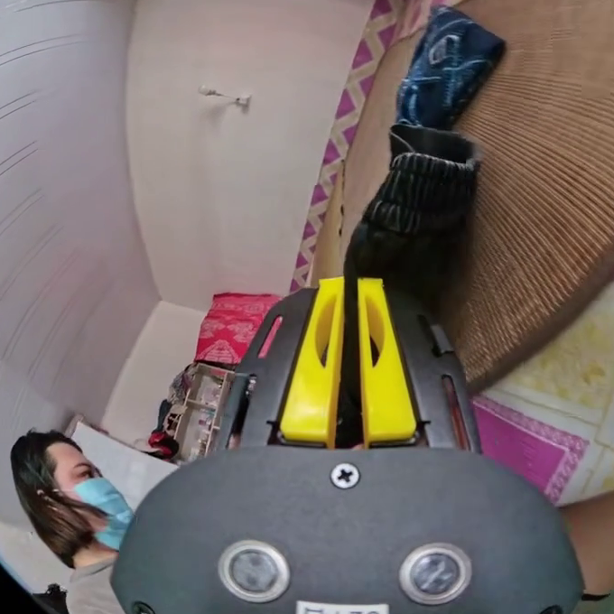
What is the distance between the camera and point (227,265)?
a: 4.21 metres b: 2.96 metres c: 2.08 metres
b
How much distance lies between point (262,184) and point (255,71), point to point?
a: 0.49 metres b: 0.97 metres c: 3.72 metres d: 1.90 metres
b
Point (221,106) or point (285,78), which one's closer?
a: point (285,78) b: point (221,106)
a
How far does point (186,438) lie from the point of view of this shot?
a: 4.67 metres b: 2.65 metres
b
